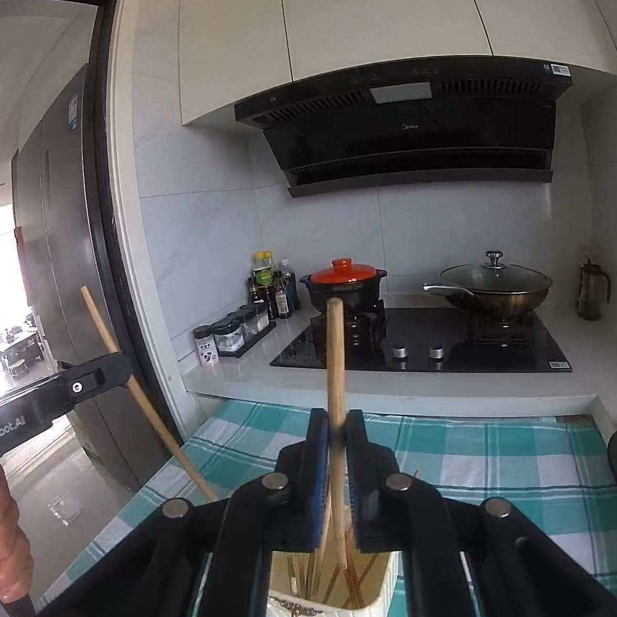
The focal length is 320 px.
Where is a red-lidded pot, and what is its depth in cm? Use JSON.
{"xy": [353, 282], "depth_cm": 84.0}
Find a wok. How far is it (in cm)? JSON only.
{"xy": [490, 289], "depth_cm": 67.1}
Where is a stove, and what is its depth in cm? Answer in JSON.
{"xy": [443, 327], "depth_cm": 90.6}
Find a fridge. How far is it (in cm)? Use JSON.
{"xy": [73, 228], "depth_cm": 72.3}
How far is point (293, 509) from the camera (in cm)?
7.3
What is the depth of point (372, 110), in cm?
75.1
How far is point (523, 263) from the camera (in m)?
0.96
